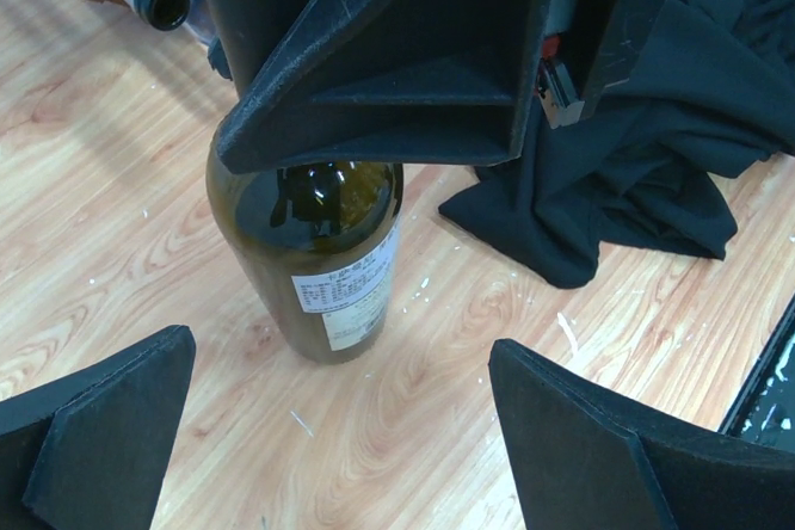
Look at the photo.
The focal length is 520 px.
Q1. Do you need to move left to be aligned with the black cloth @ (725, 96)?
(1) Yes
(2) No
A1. (2) No

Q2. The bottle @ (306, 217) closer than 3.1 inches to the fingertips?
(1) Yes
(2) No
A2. (1) Yes

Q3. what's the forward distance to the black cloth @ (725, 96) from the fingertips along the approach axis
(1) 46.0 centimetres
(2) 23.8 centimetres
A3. (2) 23.8 centimetres

